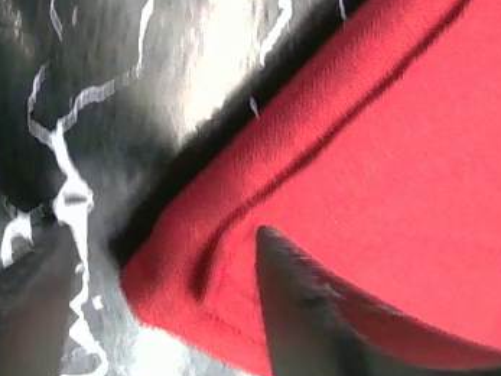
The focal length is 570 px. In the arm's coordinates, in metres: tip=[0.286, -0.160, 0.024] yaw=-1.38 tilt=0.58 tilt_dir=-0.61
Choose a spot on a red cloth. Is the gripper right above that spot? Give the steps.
Red cloth: at (448, 154)
Spot straight below the gripper: (160, 229)
Gap right in the picture: about 0.104 m
Gap up in the picture: about 0.004 m
Picture right, in the arm's axes = (cos(yaw), sin(yaw)) = (cos(-1.38), sin(-1.38)) = (0.190, -0.982)
Picture up, in the arm's axes = (-sin(yaw), cos(yaw)) = (0.982, 0.190)
Move = gap right * picture right + gap up * picture up = 0.104 * (0.190, -0.982) + 0.004 * (0.982, 0.190) = (0.024, -0.101) m
Goal = tip + move = (0.286, -0.160) + (0.024, -0.101) = (0.310, -0.261) m
Length of the move = sqrt(0.024^2 + (-0.101)^2) = 0.104 m
Lined up (within 0.02 m)? 0.104 >= 0.02, so no
